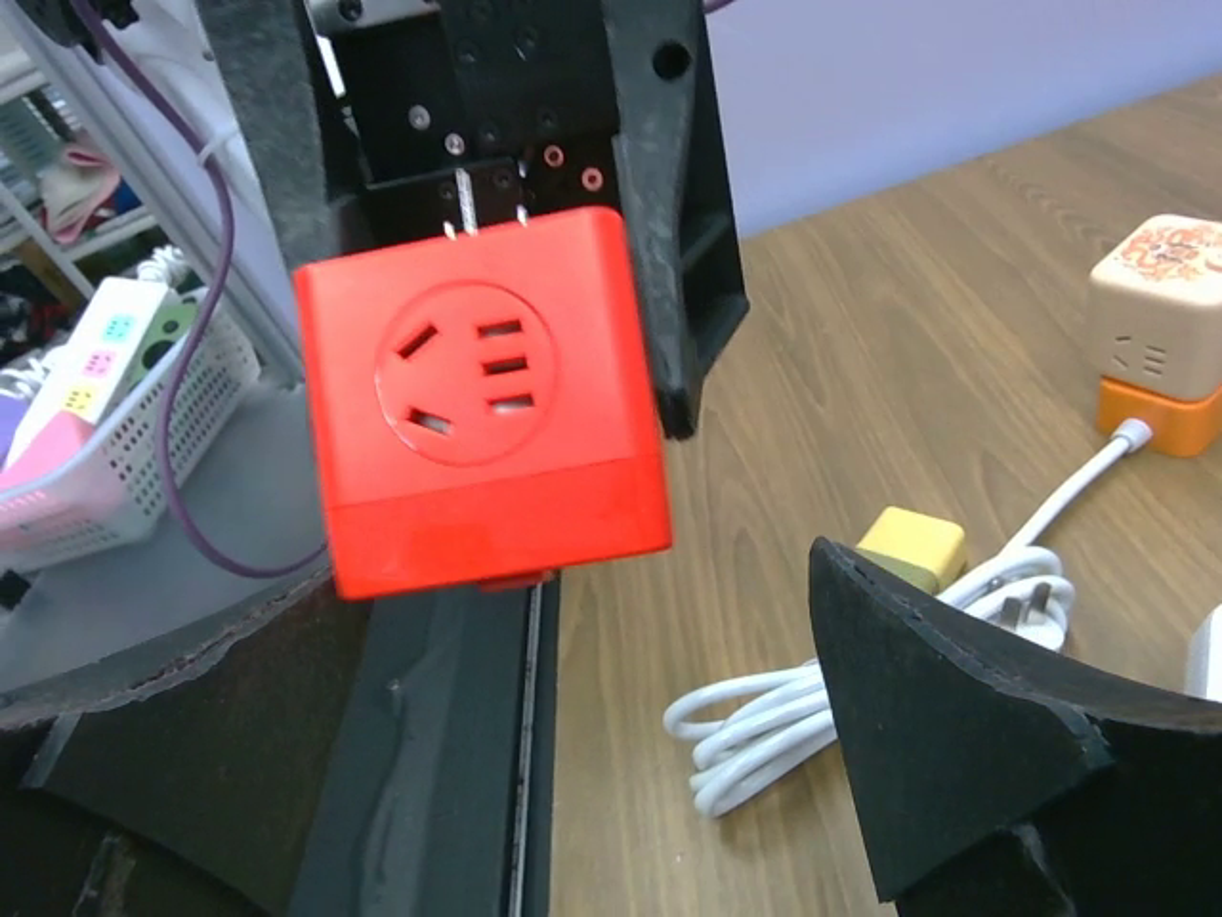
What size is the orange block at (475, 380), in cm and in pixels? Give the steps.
Physical span ~ 6.1 cm
Edge pixels: (451, 239), (511, 582)
Span in pixels = sqrt((511 - 451)**2 + (582 - 239)**2) = 348 px
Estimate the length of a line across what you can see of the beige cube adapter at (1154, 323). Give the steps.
Physical span ~ 7.8 cm
Edge pixels: (1154, 218), (1154, 392)
Span in pixels = 392 - 218 = 174 px
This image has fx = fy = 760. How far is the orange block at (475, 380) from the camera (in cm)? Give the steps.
Depth = focal length * physical span / span in pixels = 760 * 6.1 / 348 = 13.3 cm
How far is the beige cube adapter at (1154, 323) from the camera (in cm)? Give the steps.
Depth = focal length * physical span / span in pixels = 760 * 7.8 / 174 = 34.1 cm
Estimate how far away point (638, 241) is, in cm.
15.1
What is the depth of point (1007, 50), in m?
0.66
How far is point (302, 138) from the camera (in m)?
0.17
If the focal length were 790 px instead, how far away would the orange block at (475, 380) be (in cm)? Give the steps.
Depth = focal length * physical span / span in pixels = 790 * 6.1 / 348 = 13.8 cm
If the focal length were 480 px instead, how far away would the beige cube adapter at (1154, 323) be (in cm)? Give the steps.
Depth = focal length * physical span / span in pixels = 480 * 7.8 / 174 = 21.5 cm
